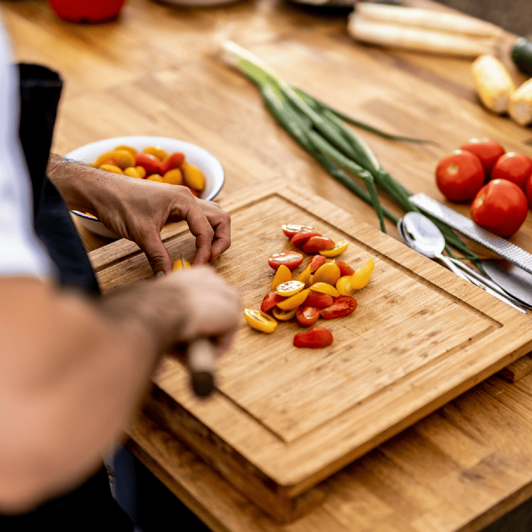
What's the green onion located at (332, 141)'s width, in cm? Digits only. 6.5
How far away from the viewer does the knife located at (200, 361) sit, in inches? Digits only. 28.9
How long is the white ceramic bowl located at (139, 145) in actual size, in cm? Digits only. 16.9
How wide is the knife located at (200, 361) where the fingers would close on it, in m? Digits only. 0.020
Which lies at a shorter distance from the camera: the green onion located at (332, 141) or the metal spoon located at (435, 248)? metal spoon
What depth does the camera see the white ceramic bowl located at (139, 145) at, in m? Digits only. 1.172
